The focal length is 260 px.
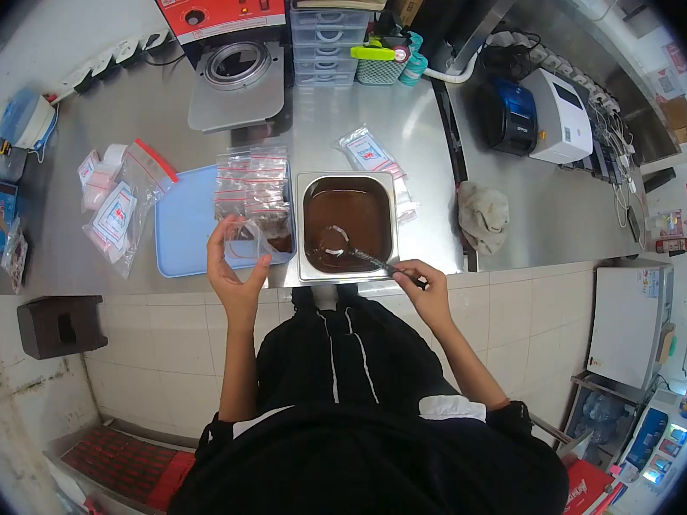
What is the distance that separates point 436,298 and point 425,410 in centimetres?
19.8

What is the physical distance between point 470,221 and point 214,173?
0.53 metres

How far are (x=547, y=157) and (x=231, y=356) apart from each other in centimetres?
79.5

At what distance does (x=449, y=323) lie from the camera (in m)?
0.36

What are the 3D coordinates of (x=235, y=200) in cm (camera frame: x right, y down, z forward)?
(-19.9, -10.8, 45.4)

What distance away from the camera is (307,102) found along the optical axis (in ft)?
2.01

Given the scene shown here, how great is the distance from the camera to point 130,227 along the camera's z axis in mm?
432

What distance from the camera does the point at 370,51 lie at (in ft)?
1.23

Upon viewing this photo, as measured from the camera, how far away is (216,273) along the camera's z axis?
0.912ft

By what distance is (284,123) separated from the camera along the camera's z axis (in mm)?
623

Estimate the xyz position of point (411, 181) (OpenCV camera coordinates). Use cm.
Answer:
(27.2, -30.4, 100.3)

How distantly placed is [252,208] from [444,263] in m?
0.91

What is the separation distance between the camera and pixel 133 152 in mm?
434

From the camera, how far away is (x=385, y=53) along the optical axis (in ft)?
1.23

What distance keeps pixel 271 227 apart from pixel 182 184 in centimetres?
22.1

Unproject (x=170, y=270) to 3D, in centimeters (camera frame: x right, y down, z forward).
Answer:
(-35.4, 2.6, 45.8)

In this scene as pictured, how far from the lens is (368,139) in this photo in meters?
0.50
